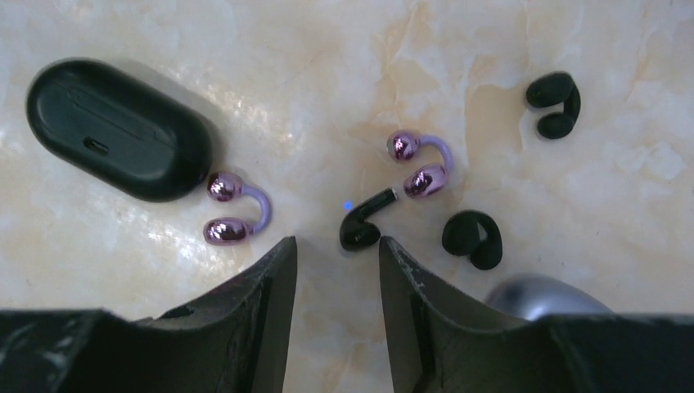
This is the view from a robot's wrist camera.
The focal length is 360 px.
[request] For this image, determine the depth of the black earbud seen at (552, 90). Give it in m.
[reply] Its depth is about 0.139 m.
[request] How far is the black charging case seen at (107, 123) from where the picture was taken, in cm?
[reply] Roughly 12.4 cm.
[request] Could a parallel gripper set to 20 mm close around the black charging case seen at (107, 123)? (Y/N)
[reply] N
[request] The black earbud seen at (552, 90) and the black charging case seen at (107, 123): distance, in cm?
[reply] Looks like 16.8 cm.
